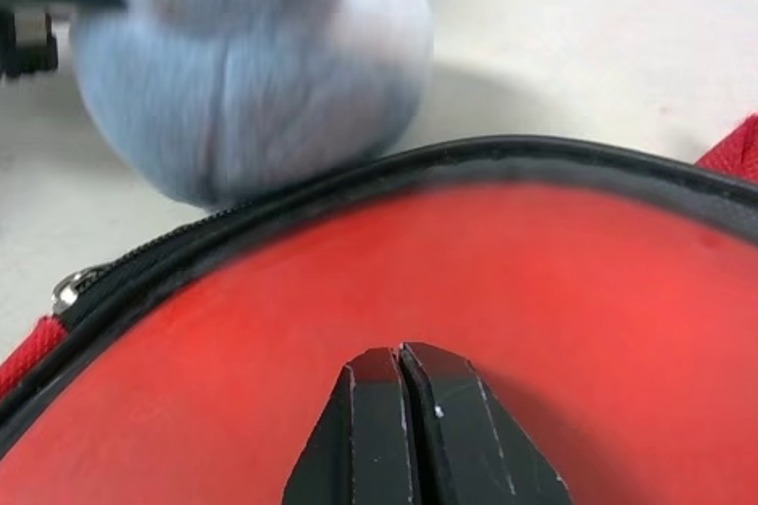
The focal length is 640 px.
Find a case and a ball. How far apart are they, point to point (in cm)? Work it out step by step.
Case: at (652, 379), depth ≈ 10.0 cm
Ball: at (250, 47), depth ≈ 11.4 cm
Difference across the image ≈ 8.7 cm
Depth difference = 11.4 − 10.0 = 1.4 cm
Distance = √(difference across the image² + depth difference²) = √(8.7² + 1.4²) = 8.8 cm
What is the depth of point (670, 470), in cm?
9.2
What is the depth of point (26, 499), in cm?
10.8
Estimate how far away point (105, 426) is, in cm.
11.3
